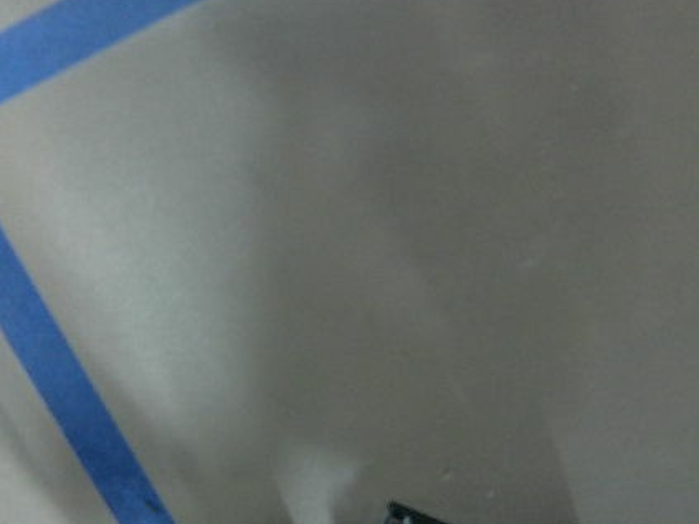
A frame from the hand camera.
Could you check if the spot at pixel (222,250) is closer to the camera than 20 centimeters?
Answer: Yep.
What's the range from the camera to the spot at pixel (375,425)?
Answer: 14.2 centimeters.
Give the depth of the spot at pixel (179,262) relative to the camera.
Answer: 13.7 centimeters.
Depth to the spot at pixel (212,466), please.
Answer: 14.4 centimeters.
